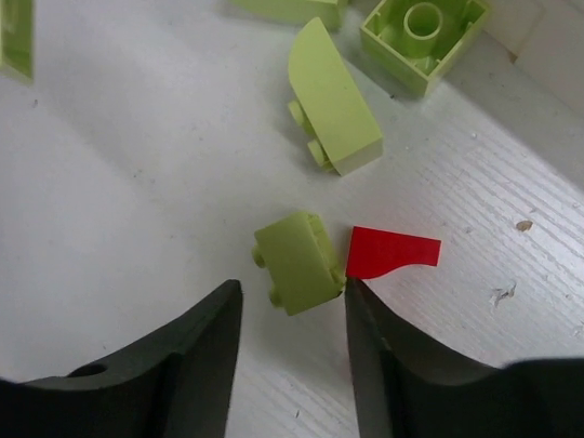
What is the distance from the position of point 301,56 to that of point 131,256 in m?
0.112

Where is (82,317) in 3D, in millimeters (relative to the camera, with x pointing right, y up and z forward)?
(-95, -45, 195)

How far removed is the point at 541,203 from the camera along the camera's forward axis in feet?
0.513

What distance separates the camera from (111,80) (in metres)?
0.196

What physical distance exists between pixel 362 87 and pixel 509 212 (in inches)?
2.96

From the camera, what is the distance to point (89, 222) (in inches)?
7.71

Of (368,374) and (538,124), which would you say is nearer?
(368,374)

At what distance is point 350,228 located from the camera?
171mm

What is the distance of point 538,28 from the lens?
5.11 inches

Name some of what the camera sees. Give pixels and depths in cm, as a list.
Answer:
- small pale green brick [297,261]: 13.9 cm
- curved pale green brick [332,100]: 14.3 cm

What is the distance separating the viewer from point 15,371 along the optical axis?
20.1 cm

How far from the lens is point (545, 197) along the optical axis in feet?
0.512

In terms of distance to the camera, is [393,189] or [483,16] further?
[393,189]

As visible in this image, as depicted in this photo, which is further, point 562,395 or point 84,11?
point 84,11

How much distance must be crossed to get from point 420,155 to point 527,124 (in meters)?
0.041

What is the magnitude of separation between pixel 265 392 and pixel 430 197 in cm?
10.4

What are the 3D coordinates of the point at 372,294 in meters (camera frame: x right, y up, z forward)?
(0.023, -0.022, 0.123)

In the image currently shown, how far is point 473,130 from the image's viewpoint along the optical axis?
16.3 cm
